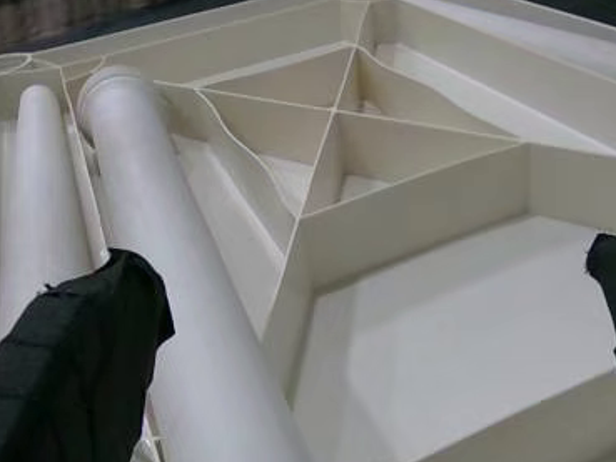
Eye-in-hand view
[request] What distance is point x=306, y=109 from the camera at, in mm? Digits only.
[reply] 328
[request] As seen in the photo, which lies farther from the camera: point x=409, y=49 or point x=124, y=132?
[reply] point x=409, y=49
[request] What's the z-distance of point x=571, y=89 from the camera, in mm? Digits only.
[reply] 330
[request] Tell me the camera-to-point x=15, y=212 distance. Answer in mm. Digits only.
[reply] 282
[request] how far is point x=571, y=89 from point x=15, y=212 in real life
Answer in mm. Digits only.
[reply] 264
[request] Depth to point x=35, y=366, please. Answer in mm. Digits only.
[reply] 69
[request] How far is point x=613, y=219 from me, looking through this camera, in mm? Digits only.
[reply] 261
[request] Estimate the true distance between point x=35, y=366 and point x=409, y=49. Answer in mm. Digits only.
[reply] 415
